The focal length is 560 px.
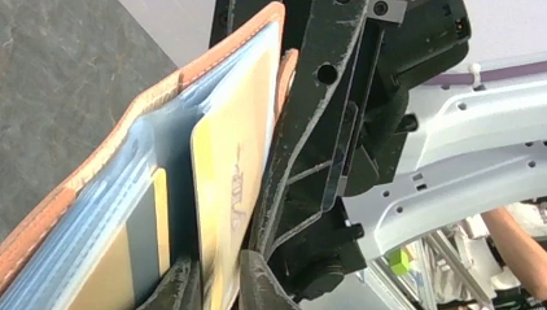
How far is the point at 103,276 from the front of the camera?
91 mm

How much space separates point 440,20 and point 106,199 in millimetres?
257

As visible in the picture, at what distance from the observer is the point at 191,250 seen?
133mm

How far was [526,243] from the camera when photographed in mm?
1348

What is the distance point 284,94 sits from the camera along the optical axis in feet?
0.674

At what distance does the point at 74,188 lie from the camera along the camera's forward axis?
3.65 inches

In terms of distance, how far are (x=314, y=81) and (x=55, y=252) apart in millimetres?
144

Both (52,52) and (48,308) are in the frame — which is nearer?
(48,308)

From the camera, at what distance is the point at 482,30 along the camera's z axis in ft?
2.392

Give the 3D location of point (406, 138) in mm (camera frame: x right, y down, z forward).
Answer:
(86, -10, 375)

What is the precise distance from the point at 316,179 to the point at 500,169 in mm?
279

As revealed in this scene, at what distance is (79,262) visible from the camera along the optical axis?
3.32 inches

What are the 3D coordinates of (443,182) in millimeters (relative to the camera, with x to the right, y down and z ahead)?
(140, 24, 478)

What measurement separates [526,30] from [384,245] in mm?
397

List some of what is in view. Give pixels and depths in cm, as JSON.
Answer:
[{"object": "gold-tan credit card", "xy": [235, 171], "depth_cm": 14.6}]

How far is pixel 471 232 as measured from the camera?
4.873ft

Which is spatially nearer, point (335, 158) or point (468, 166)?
point (335, 158)

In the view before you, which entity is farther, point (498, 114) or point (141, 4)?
point (141, 4)
